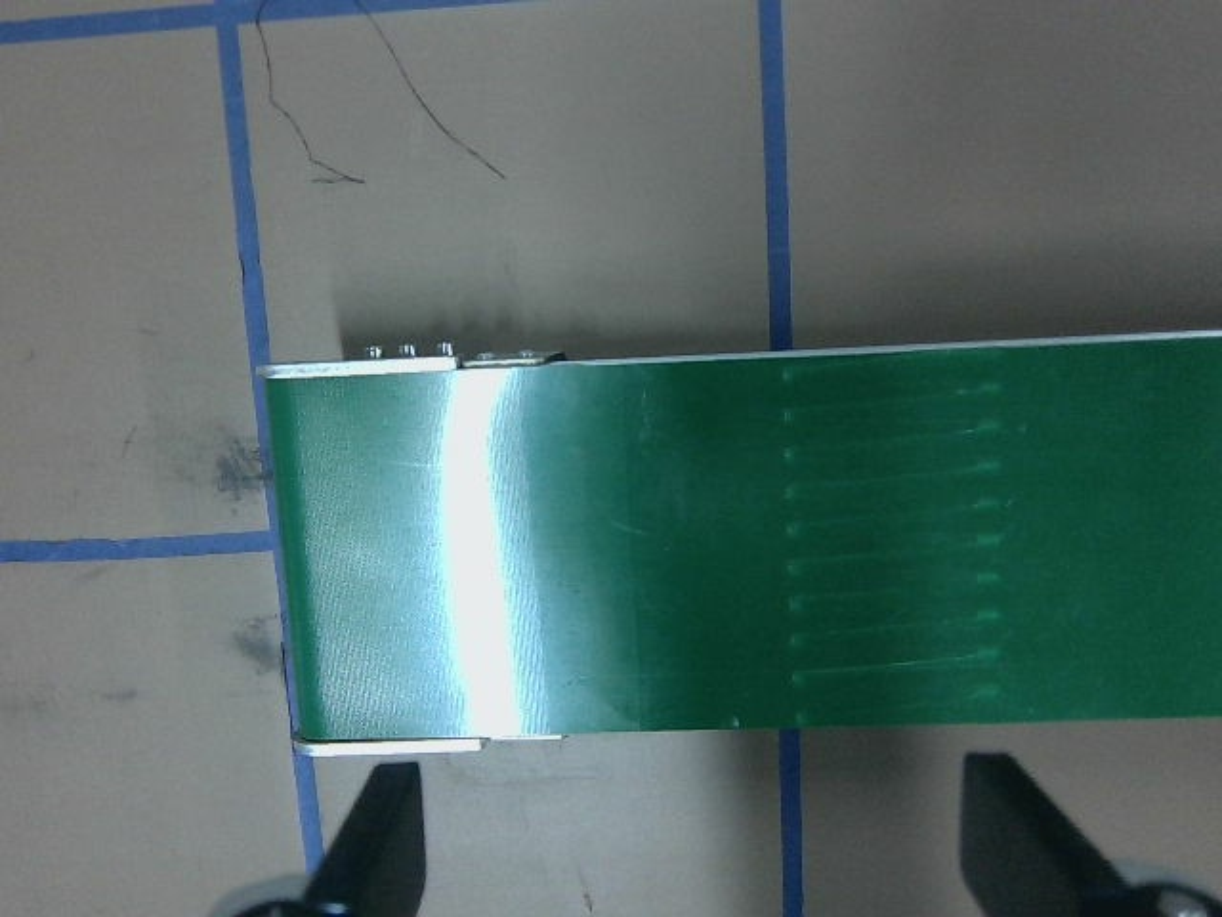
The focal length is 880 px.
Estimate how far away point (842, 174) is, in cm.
39.5
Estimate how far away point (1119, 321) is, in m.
0.397
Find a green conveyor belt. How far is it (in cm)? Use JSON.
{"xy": [951, 533], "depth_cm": 34.6}
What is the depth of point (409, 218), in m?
0.406
